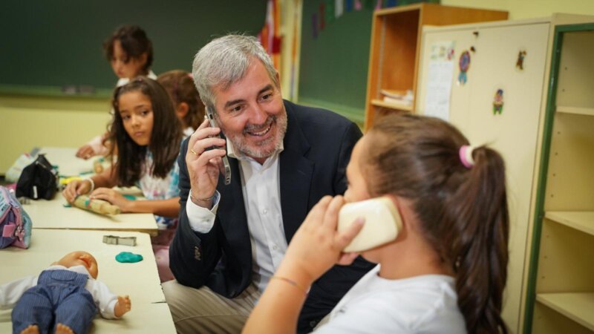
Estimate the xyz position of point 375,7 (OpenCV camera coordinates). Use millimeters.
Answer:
(568, -1155, 4250)

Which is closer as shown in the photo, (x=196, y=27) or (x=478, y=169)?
(x=478, y=169)

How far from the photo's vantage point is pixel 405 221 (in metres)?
1.06

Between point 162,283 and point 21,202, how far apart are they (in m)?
0.88

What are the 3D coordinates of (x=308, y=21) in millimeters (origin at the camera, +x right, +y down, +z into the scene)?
(110, -1386, 5598)

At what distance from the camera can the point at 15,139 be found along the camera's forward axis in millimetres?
5941

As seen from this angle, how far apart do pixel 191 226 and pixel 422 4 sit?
77.6 inches

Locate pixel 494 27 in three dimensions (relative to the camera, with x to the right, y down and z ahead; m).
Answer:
(0.91, -0.64, 2.71)

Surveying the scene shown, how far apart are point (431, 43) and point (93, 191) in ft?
6.21

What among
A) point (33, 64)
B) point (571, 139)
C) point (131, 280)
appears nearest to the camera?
point (131, 280)

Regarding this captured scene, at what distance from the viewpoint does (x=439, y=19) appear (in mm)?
3279

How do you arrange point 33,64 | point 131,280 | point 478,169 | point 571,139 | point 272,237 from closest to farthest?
point 478,169 < point 131,280 < point 272,237 < point 571,139 < point 33,64

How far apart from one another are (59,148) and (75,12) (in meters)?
2.09

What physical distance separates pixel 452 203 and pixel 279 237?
1.07m

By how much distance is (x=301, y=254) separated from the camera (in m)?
1.08

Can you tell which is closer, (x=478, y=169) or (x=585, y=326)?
(x=478, y=169)

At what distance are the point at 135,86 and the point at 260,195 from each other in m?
1.22

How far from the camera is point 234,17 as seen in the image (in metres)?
6.14

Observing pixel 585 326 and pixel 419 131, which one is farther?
pixel 585 326

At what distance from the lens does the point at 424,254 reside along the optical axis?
1.08 meters

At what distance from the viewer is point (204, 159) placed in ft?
5.98

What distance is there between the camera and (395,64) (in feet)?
12.6

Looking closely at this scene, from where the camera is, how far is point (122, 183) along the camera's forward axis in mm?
3000
